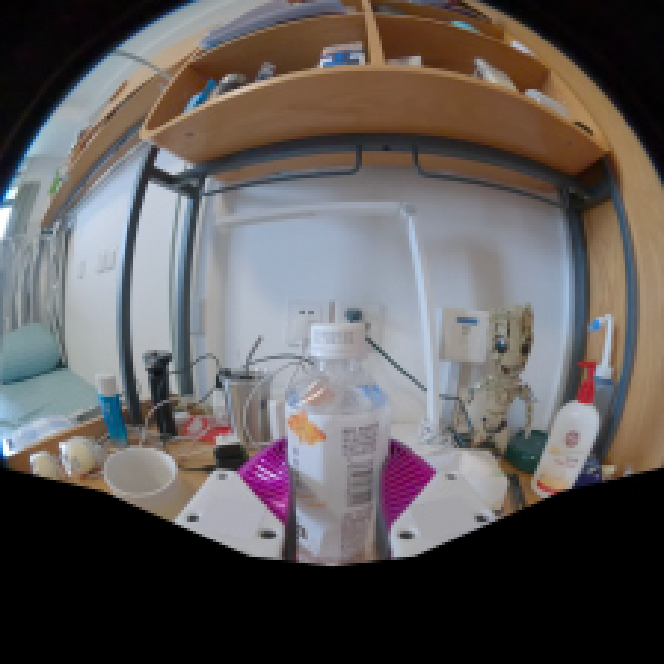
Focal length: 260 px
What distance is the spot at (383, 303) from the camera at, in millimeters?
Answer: 442
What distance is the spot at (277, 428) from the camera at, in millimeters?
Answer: 358
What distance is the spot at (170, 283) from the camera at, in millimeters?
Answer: 519
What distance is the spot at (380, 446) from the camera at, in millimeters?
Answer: 101
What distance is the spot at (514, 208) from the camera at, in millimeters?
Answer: 370
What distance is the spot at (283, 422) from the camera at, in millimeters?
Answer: 358
